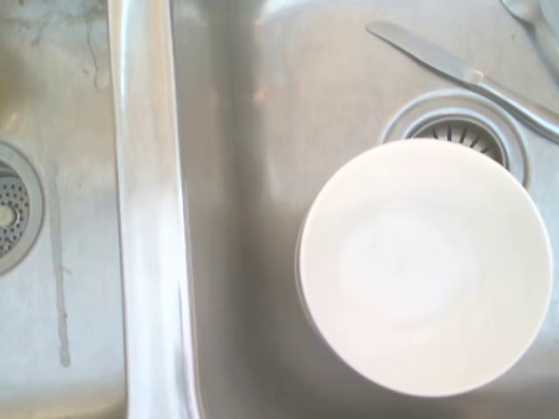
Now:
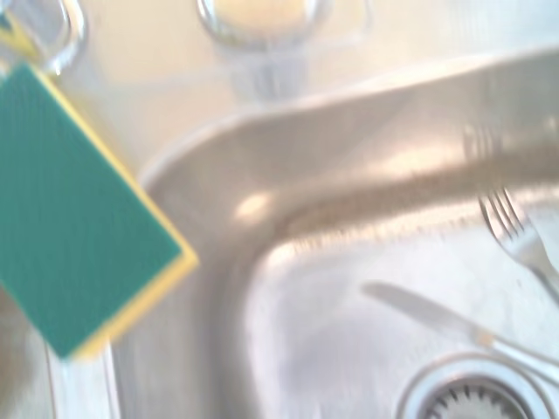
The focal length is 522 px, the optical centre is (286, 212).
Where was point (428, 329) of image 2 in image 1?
[424, 70]
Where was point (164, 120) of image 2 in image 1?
out of view
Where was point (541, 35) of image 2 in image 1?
out of view
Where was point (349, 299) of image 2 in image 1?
[355, 36]
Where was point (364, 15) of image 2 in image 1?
out of view
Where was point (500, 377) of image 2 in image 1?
[483, 118]
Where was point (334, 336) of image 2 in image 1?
[336, 68]
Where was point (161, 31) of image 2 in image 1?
out of view
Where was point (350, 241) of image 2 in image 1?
out of view
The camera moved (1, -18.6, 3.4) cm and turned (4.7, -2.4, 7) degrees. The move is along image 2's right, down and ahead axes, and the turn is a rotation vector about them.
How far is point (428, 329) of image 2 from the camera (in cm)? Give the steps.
Match in image 1: (424, 70)
Lens distortion: small
Without the rotation = (424, 70) rotated by (-4.7, 2.4, -7) degrees = (429, 97)
Disparity in y = 97 - 329 = -232 px
Pixels from centre = 97 - 212 = -115 px
Depth = (focal length * move down - pixels from centre * move ahead) / disparity = (522 * (-18.6) - (-115) * 3.4) / (-232) = (-9709.2 - (-391)) / (-232) = -9318.2 / (-232) = 40.2 cm
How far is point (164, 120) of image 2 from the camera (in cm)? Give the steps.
Match in image 1: out of view, so can't triangulate
Depth by eye: about 23.4 cm
